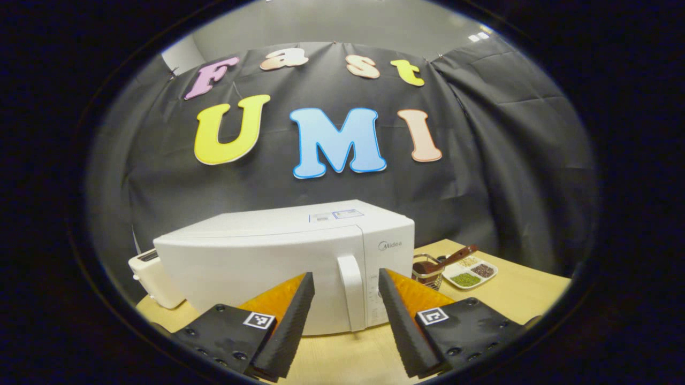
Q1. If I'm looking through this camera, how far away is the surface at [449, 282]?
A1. around 36.8 centimetres

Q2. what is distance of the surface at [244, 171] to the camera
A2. around 54.7 centimetres

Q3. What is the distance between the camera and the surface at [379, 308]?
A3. around 22.4 centimetres

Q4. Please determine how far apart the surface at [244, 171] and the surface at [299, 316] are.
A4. around 60.0 centimetres

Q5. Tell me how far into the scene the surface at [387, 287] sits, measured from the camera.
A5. around 10.9 centimetres

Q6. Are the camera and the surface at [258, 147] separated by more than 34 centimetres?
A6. yes

